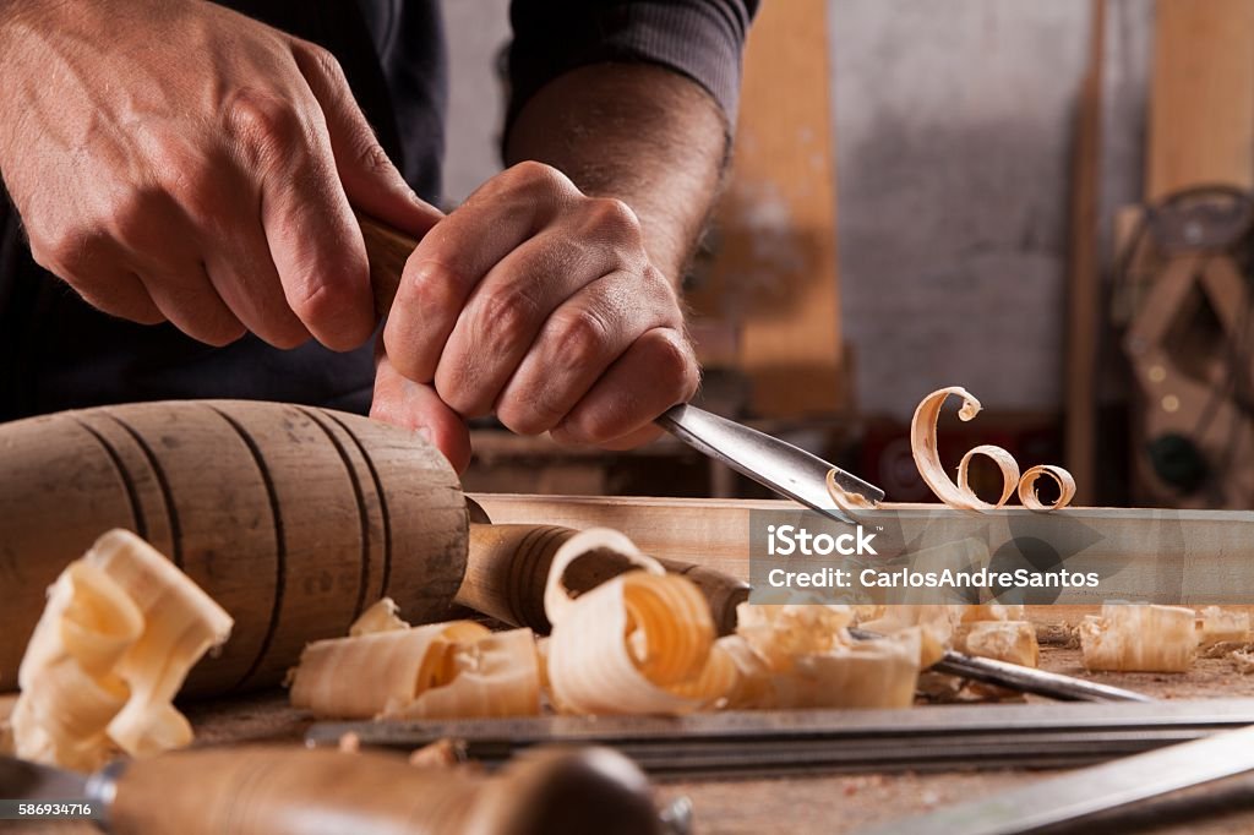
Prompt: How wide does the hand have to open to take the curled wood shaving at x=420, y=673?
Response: About 2.5 cm.

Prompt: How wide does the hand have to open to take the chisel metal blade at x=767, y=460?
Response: About 1.6 cm.

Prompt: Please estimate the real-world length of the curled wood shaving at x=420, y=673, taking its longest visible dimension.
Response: About 6.8 cm.

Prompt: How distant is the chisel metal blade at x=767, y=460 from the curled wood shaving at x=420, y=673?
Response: About 16.1 cm.

